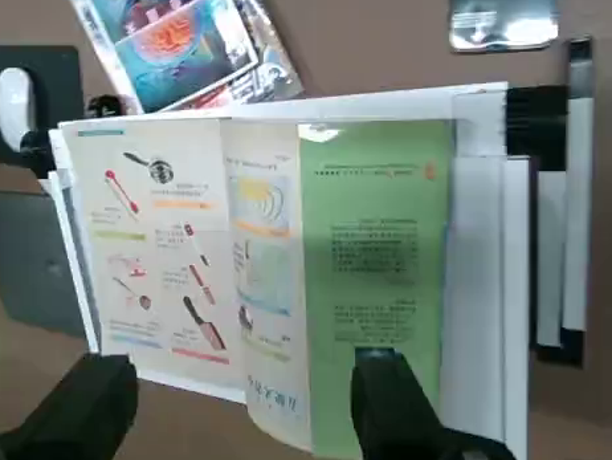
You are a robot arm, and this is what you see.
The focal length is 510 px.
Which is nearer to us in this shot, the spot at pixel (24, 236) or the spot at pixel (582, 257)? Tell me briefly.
Should be the spot at pixel (582, 257).
